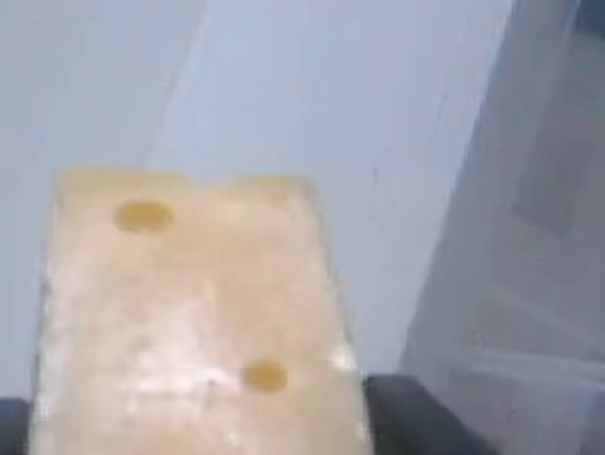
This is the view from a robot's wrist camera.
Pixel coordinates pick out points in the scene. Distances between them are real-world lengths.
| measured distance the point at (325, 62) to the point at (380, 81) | 4.4 centimeters |
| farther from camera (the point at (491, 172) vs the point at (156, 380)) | the point at (491, 172) |
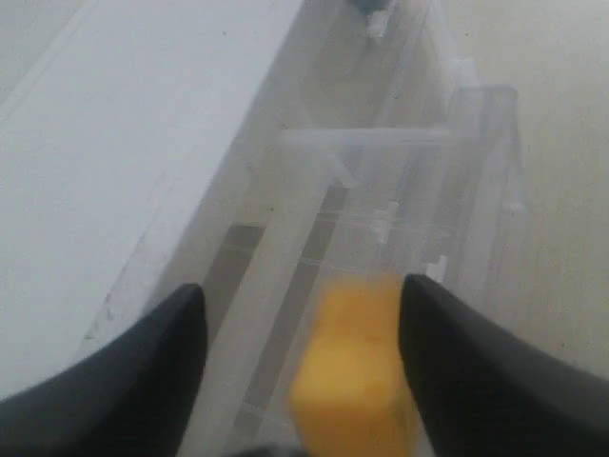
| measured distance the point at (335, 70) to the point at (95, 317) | 16.4 centimeters |
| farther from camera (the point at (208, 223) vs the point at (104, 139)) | the point at (104, 139) |
